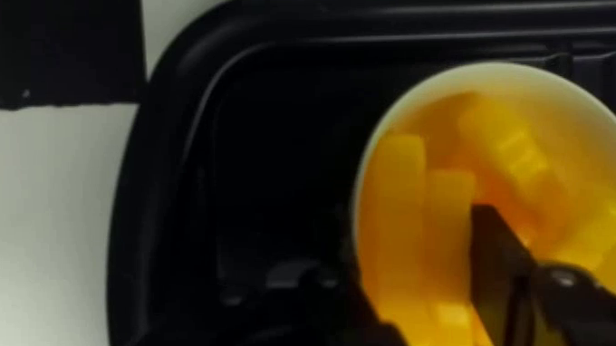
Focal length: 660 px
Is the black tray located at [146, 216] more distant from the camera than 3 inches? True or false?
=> True
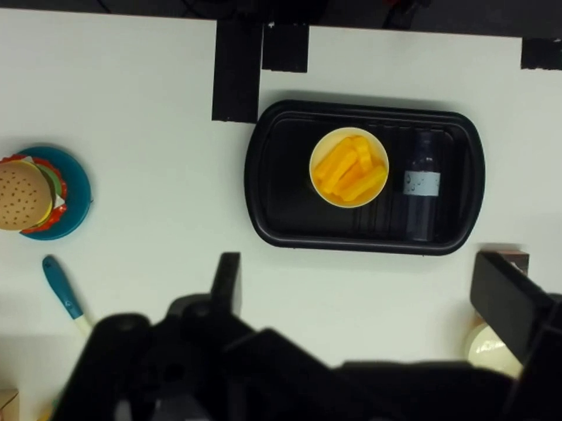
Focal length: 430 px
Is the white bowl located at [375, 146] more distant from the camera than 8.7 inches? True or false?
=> True
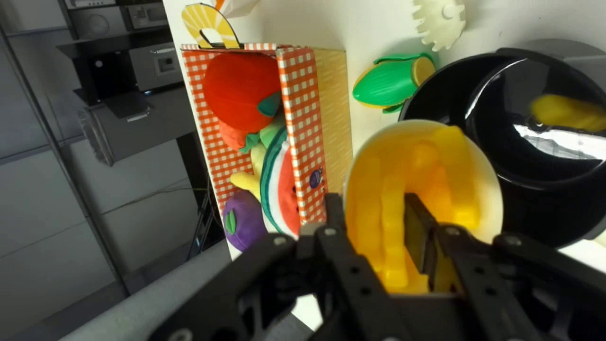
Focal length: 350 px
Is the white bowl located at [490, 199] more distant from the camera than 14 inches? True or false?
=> False
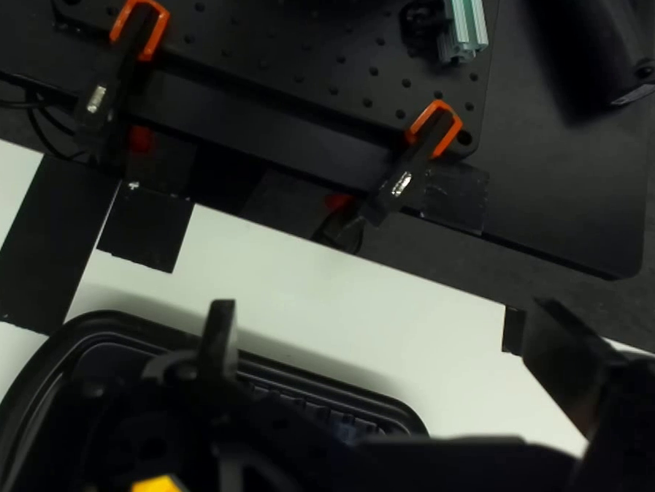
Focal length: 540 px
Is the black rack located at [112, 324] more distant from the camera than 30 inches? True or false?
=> False
